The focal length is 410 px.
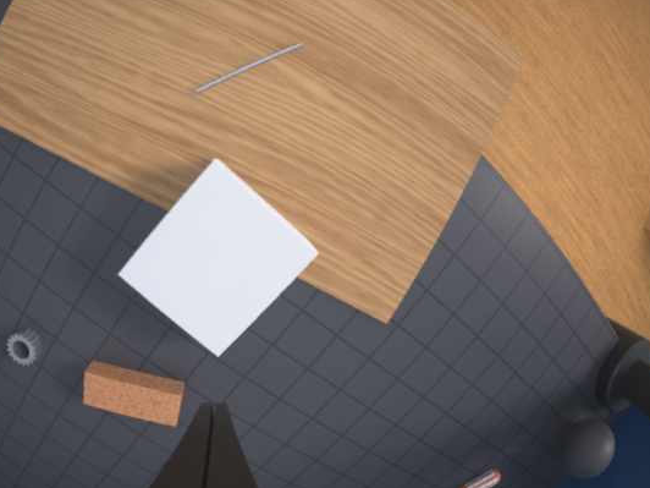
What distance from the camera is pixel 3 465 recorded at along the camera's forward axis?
0.27m

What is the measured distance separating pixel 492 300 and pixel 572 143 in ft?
3.66

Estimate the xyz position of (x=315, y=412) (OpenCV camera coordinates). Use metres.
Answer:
(-0.004, 0.135, 0.308)

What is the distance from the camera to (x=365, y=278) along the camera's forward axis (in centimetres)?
28.9

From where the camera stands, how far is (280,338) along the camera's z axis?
11.35 inches

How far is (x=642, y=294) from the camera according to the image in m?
1.34

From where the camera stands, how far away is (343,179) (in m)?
0.27

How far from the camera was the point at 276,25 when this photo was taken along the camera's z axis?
242 mm

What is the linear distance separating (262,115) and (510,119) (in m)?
1.05

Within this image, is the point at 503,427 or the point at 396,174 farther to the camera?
the point at 503,427

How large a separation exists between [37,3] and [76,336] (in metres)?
0.26

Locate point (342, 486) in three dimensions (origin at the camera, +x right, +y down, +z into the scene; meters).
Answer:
(0.025, 0.222, 0.332)

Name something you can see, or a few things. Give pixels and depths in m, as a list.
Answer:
- box (218, 258): 0.230 m
- ball (587, 448): 0.325 m
- gear (21, 350): 0.247 m

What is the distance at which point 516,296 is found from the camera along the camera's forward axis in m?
0.32

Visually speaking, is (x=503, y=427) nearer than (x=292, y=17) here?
No

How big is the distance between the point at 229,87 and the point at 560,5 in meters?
1.35

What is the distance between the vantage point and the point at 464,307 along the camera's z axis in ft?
1.02
